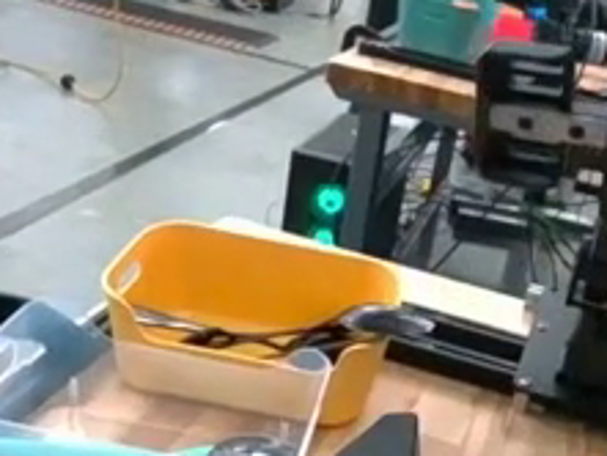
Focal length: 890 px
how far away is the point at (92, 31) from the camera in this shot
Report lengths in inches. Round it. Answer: It's about 202 inches away.
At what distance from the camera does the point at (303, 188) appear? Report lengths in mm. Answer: 2313 millimeters or so.
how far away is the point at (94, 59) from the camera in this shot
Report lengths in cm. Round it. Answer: It's 469 centimeters away.
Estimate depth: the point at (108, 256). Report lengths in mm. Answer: It's 2765 millimeters away.
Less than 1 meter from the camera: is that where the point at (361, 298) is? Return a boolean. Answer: true
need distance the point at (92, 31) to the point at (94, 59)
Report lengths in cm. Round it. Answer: Estimated: 51 centimeters.
